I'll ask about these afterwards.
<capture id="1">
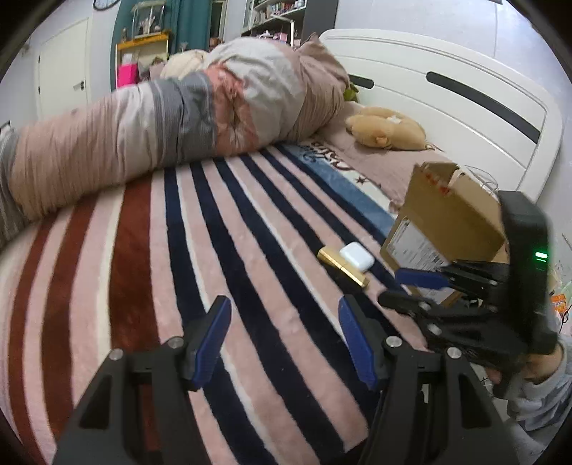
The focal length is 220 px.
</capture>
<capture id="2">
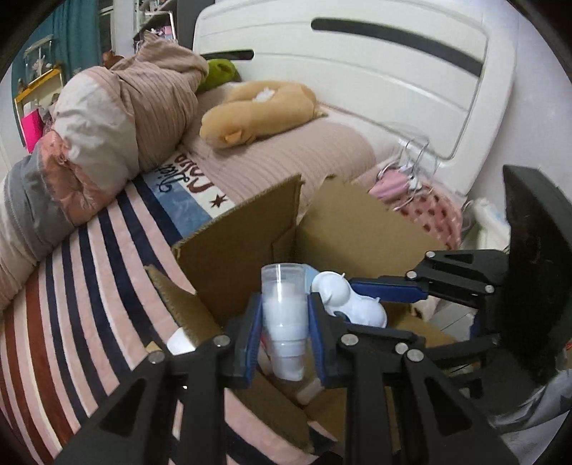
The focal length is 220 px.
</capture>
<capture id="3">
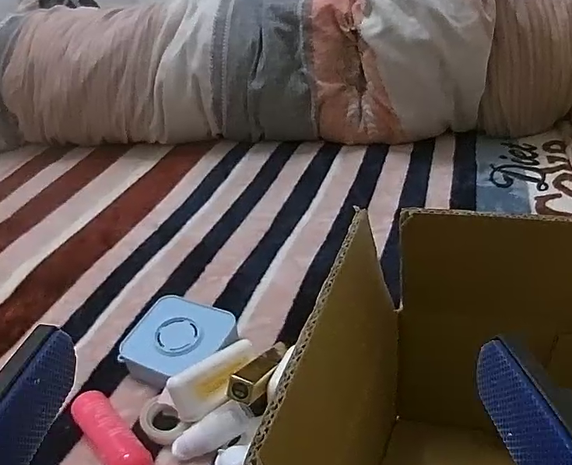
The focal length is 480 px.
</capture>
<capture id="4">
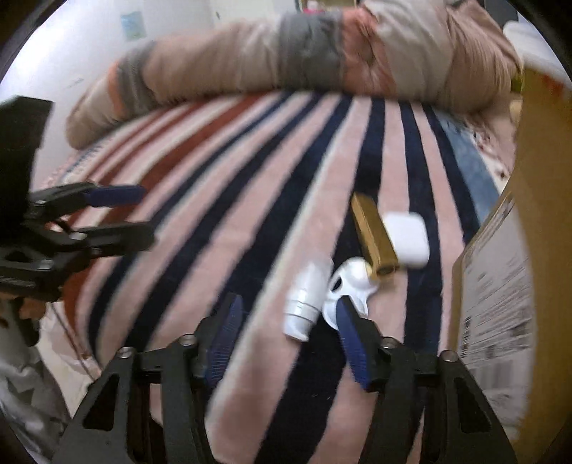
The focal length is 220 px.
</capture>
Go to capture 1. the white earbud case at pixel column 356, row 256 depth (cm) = 32
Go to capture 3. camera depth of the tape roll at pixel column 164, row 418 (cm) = 34
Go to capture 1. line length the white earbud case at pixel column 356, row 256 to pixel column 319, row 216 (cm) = 12
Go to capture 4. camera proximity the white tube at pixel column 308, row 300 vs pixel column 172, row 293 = white tube at pixel column 308, row 300
